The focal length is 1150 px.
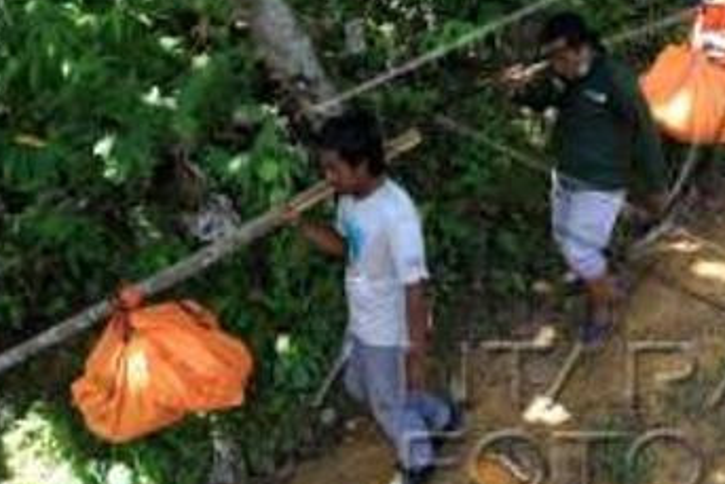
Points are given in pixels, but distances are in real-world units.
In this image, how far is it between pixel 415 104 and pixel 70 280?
6.68 ft

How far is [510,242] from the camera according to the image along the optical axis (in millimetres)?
6415

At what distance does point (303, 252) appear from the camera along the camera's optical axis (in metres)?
6.06

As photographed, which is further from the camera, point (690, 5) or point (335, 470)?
point (690, 5)

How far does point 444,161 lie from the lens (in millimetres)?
6550

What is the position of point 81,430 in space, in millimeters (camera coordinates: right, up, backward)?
(-1327, -901, -5864)

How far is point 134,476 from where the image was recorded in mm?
5742

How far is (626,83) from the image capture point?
5.18 metres

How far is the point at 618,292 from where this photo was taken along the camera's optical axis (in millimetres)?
6295

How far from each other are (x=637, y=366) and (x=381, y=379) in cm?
150

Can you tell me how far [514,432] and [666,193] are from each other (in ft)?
4.93

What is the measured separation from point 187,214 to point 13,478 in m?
1.51

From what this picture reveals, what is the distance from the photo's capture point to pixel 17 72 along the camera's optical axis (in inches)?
239

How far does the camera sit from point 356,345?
526 cm

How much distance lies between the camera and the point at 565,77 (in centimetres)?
523

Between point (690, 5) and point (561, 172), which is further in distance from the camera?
point (690, 5)

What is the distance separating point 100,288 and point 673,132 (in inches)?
120

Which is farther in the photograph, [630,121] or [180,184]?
[180,184]

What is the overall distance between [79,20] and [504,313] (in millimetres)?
2680

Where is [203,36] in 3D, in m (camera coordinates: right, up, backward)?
(-0.83, 1.10, -6.34)

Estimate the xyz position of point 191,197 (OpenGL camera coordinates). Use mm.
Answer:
(-868, 234, -6176)
